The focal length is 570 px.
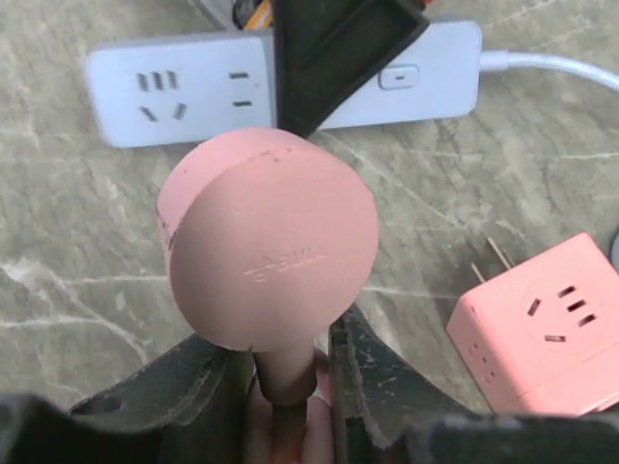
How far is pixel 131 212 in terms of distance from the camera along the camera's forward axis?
11.76 inches

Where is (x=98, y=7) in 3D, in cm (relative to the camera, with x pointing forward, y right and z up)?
(33.3, -12.2, 13.0)

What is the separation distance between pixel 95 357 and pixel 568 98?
279 millimetres

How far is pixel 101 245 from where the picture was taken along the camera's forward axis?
29.5 centimetres

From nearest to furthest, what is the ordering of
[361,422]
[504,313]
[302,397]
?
[361,422]
[302,397]
[504,313]

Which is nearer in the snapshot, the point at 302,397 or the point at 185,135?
the point at 302,397

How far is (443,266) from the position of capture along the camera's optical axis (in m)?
0.284

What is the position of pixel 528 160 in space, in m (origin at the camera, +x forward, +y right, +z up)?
(0.296, 0.114, 0.037)

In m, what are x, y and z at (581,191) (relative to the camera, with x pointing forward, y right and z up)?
(0.290, 0.140, 0.021)

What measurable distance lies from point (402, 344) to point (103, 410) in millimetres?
215

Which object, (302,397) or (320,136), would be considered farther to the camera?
(320,136)

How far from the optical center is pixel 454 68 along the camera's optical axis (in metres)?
0.254

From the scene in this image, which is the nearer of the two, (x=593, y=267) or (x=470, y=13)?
(x=593, y=267)

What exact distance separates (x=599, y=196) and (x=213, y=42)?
20.5 centimetres

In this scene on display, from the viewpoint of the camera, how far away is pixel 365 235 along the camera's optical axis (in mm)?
101

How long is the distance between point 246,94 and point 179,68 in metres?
0.030

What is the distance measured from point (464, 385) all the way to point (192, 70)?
189mm

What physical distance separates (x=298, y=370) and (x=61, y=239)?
0.726 feet

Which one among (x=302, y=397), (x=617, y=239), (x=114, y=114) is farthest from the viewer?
(x=617, y=239)

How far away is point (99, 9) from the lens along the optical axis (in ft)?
1.090

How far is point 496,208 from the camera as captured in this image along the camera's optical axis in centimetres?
29.0

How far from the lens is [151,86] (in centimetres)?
24.8

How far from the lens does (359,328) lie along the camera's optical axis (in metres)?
0.115
